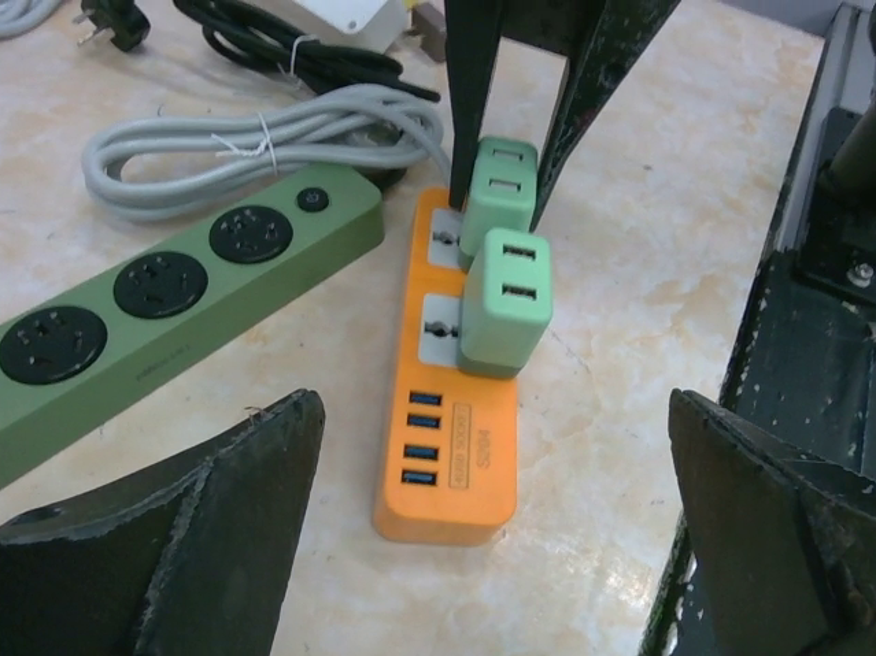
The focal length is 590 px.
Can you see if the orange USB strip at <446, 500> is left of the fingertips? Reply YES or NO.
YES
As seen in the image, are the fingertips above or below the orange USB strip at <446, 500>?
above
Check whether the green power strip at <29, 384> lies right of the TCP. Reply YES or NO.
NO
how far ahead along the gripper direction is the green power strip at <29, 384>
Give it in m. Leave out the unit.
0.042
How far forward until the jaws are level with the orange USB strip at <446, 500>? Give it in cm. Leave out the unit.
0.7
